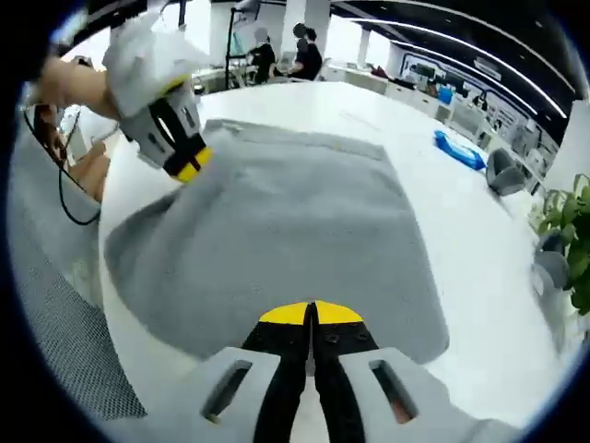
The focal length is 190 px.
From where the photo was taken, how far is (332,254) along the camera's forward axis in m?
0.169

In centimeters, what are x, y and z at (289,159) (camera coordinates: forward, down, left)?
(26.6, -7.8, 2.1)

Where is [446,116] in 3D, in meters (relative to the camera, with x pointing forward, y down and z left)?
(1.810, -1.285, -1.847)

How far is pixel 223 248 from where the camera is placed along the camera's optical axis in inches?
6.12

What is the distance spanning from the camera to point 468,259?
0.579ft

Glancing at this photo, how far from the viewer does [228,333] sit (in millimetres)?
109

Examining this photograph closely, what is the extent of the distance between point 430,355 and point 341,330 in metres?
0.115

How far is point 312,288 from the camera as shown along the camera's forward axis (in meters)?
0.145

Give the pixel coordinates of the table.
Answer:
(479, 240)

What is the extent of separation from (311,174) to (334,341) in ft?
0.673

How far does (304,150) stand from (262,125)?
0.412 feet

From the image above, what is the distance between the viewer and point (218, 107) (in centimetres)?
44.4

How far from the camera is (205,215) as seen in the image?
0.181 m

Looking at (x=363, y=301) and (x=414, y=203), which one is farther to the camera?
(x=414, y=203)

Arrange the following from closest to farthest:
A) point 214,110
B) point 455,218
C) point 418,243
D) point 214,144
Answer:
1. point 418,243
2. point 455,218
3. point 214,144
4. point 214,110

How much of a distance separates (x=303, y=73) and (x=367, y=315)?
2072mm

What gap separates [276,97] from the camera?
532 millimetres

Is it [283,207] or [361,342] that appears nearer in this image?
[361,342]
